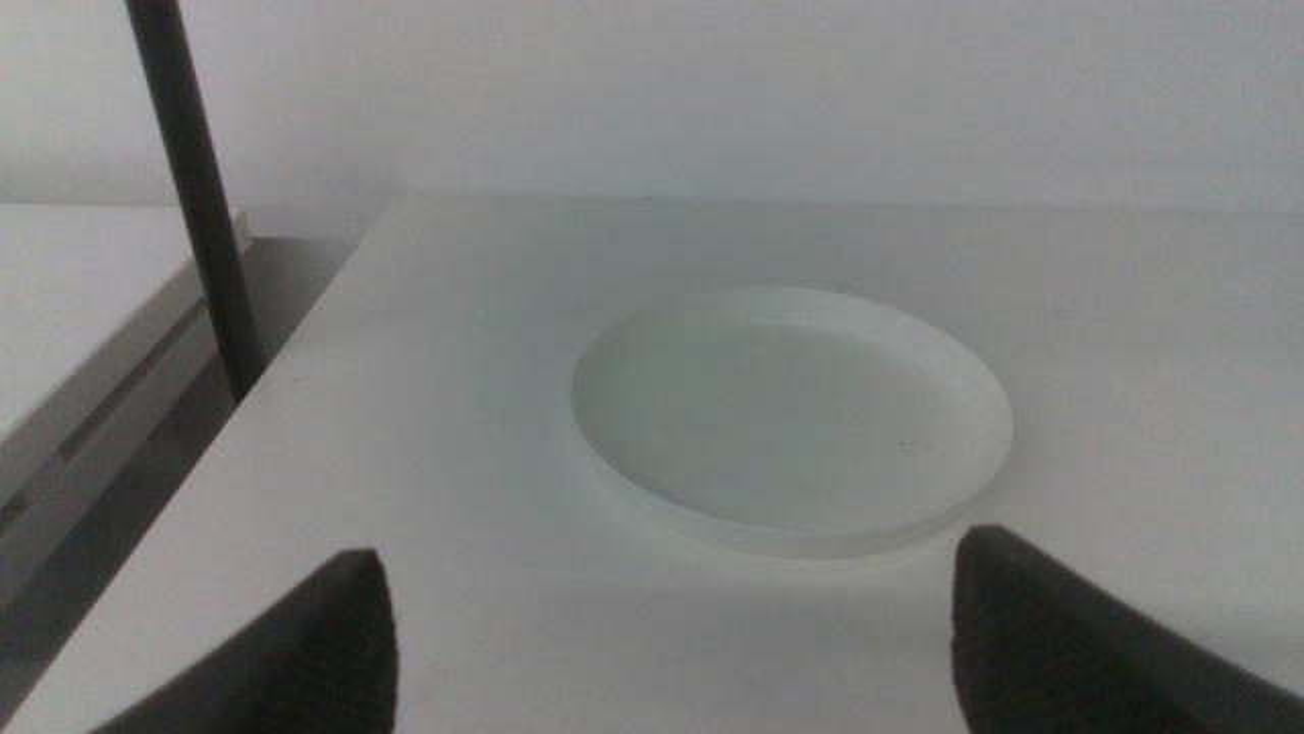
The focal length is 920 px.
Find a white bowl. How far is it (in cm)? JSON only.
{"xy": [793, 414], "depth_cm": 40.6}
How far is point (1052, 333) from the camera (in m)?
0.47
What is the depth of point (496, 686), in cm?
28.5
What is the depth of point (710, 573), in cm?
32.7
